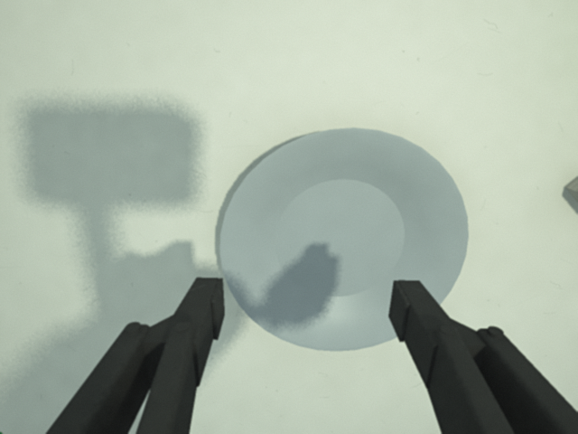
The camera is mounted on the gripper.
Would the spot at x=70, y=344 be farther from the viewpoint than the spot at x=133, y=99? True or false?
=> true
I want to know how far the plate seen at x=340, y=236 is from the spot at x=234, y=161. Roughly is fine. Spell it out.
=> ninety-one millimetres
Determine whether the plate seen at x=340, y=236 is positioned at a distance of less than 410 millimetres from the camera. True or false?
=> true
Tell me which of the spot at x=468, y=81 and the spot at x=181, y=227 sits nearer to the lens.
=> the spot at x=468, y=81
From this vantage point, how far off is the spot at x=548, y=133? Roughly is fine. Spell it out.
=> two hundred twenty-seven millimetres
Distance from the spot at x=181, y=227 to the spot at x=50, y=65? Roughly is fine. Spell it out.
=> one hundred twenty-five millimetres
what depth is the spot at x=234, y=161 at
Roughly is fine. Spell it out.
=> two hundred thirty-one millimetres
